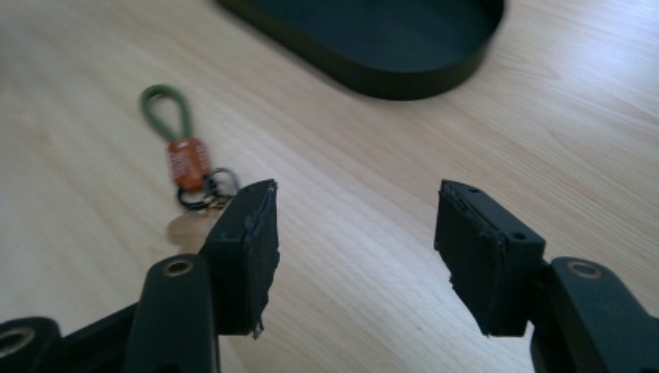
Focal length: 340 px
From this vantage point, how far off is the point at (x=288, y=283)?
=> Looks like 201 millimeters.
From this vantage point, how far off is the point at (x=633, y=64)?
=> Looks like 254 millimeters.
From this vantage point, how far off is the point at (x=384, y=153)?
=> Looks like 234 millimeters.
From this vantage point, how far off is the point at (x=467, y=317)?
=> Looks like 186 millimeters.
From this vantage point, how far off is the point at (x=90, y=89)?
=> Looks like 281 millimeters.
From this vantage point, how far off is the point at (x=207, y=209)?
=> Looks like 216 millimeters.
